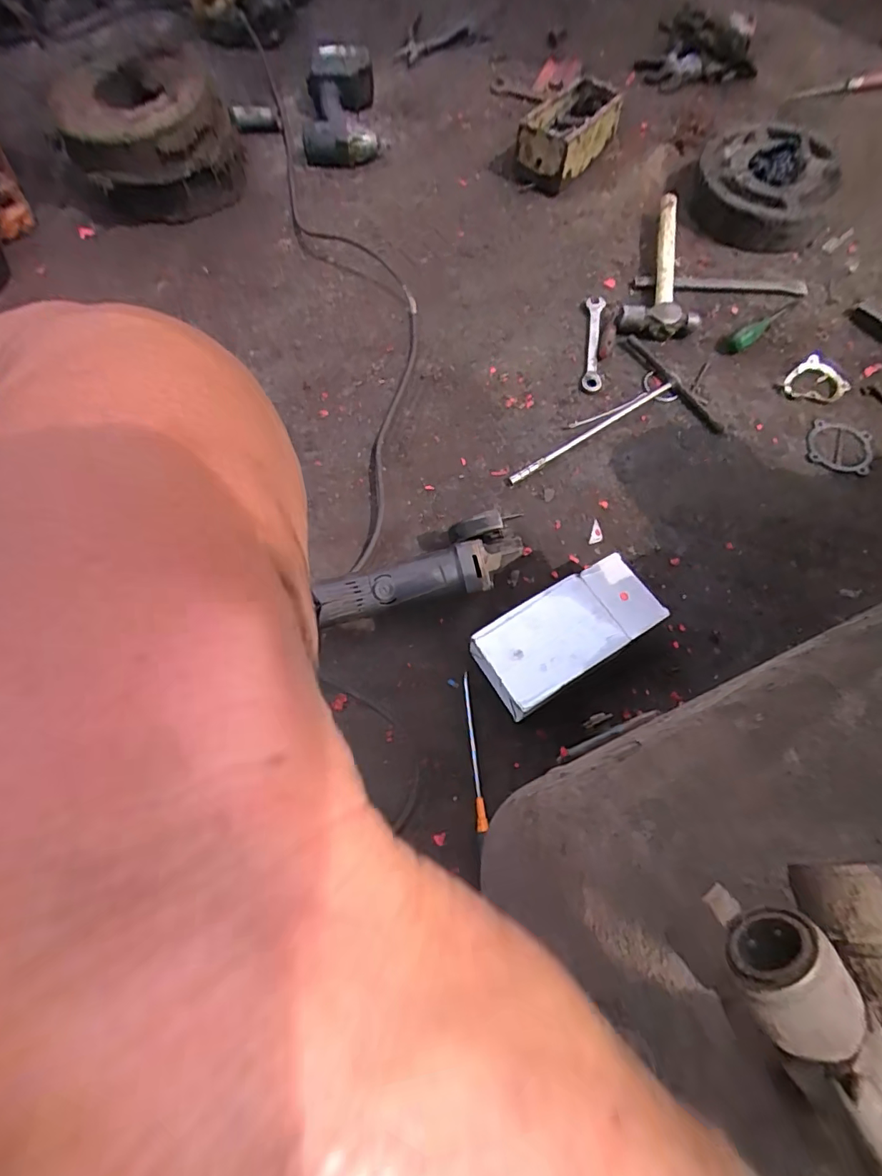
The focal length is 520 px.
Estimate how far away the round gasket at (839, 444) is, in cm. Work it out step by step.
Edges: (805, 447), (873, 447)
True span ~ 9.7 cm
Apparent span = 873 - 805 = 68 px
Depth = focal length * true span / apparent span = 520 * 9.7 / 68 = 74.2 cm
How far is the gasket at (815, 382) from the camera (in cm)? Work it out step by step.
Edges: (790, 399), (830, 363)
True span ~ 8.2 cm
Apparent span = sqrt((830 - 790)**2 + (399 - 363)**2) = 54 px
Depth = focal length * true span / apparent span = 520 * 8.2 / 54 = 79.0 cm
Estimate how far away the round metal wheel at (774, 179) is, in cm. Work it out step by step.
Edges: (692, 186), (838, 185)
True span ~ 26.1 cm
Apparent span = sqrt((838 - 692)**2 + (186 - 185)**2) = 146 px
Depth = focal length * true span / apparent span = 520 * 26.1 / 146 = 93.0 cm
